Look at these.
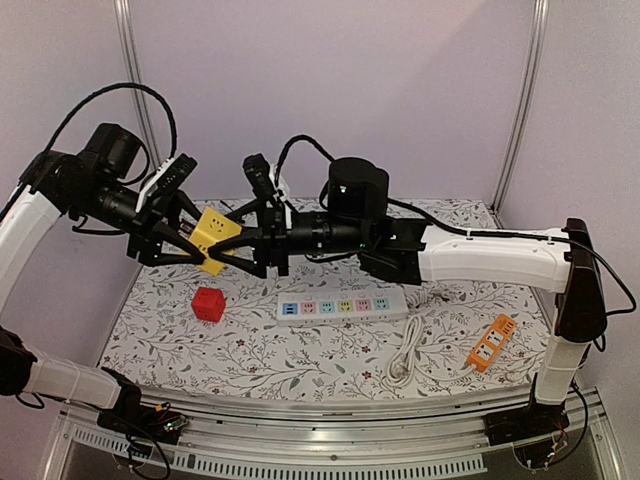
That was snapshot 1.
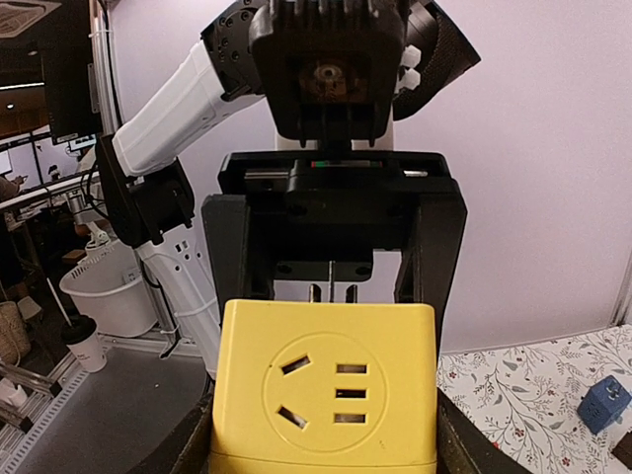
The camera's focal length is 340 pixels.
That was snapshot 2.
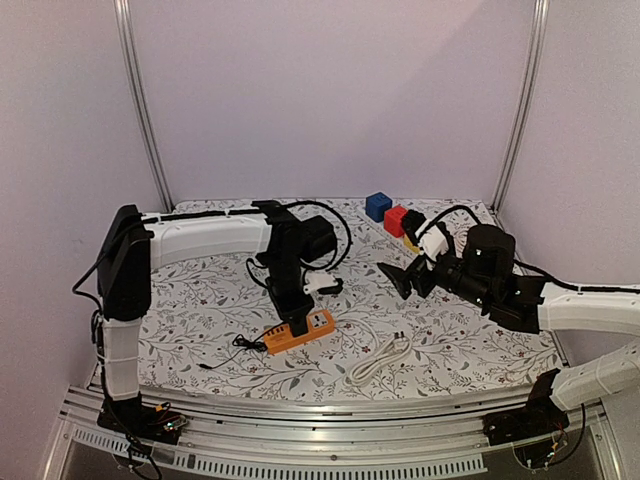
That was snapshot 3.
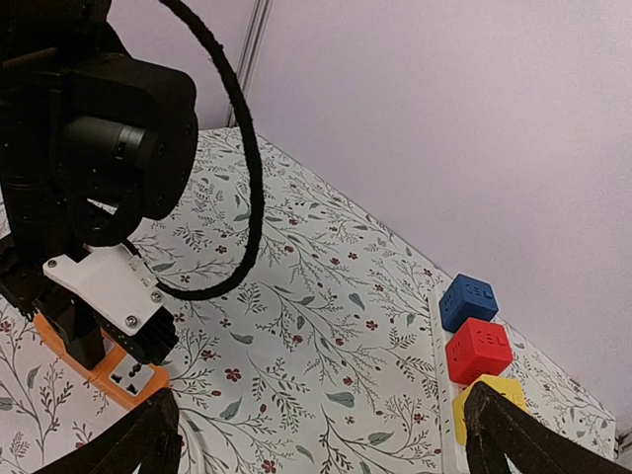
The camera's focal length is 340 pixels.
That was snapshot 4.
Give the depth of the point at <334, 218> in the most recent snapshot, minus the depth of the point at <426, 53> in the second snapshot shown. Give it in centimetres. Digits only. 47.7
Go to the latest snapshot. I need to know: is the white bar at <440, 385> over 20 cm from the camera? Yes.
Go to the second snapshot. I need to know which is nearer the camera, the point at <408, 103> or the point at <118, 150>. point at <408, 103>
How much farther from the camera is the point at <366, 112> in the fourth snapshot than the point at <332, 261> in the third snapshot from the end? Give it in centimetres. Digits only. 46.1
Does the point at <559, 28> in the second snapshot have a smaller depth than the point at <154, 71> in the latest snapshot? No.
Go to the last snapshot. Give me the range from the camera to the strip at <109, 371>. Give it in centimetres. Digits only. 24.9
